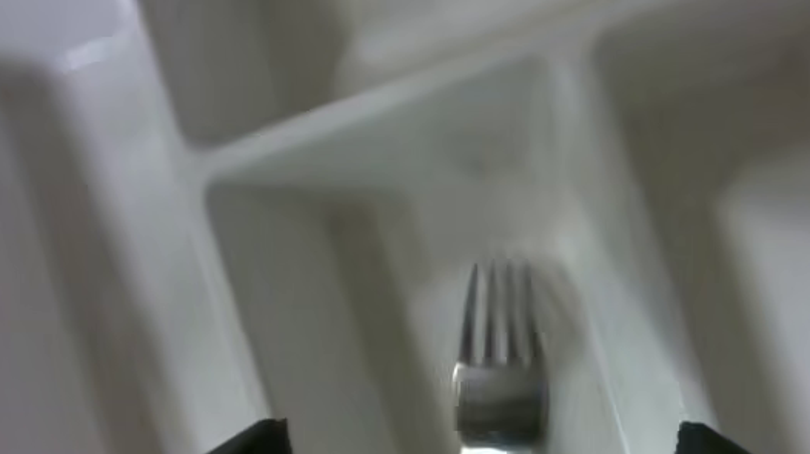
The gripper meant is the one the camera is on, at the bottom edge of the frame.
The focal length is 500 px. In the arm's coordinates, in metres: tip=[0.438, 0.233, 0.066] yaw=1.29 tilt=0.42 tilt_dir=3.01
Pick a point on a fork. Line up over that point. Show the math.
Fork: at (498, 391)
Where the gripper would land: (489, 379)
Offset right in the image ≈ 0.002 m
Offset up in the image ≈ -0.004 m
Image right, in the arm's axes = (cos(yaw), sin(yaw)) = (cos(1.29), sin(1.29)) = (0.277, 0.961)
Image up, in the arm's axes = (-sin(yaw), cos(yaw)) = (-0.961, 0.277)
Move = offset right · image right + offset up · image up = 0.002 · (0.277, 0.961) + (-0.004) · (-0.961, 0.277) = (0.004, 0.001) m
Target = tip + move = (0.438, 0.233) + (0.004, 0.001) = (0.442, 0.234) m
Distance to move = √(0.004² + 0.001²) = 0.004 m
Lined up before moving (within 0.02 m)? 0.004 < 0.02, so yes
